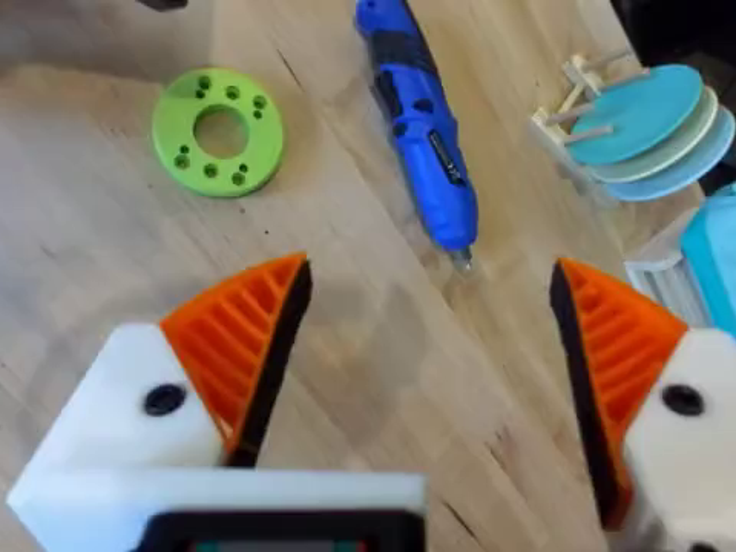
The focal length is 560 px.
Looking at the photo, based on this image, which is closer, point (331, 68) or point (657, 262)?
point (331, 68)

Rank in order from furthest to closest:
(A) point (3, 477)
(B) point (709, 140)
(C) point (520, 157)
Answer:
(C) point (520, 157) → (B) point (709, 140) → (A) point (3, 477)

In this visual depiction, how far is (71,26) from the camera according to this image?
0.39 metres

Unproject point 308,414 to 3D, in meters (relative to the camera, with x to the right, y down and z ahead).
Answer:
(-0.046, 0.110, 0.452)

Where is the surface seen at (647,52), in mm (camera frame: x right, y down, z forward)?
(780, -624, 1503)

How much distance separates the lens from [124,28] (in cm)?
40.4

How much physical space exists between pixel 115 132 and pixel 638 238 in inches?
19.11

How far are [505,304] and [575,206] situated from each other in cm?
12.4

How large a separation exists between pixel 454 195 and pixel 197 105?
7.83 inches

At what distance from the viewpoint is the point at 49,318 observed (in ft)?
1.29

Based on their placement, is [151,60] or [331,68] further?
[331,68]

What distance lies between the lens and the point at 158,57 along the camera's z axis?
0.41 meters

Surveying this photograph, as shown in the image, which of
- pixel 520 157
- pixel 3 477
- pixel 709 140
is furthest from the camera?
pixel 520 157

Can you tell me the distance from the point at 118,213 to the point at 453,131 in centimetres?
25.5

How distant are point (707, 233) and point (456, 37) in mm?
288

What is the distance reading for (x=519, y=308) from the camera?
0.52 m

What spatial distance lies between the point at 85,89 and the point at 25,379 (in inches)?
7.81

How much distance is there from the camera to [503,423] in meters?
0.51

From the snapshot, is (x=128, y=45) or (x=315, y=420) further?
(x=315, y=420)

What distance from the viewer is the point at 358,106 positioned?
460mm

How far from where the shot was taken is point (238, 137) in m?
0.42

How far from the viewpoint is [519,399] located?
0.52 metres

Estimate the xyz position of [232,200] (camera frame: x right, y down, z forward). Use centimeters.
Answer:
(-10.1, -5.7, 42.9)
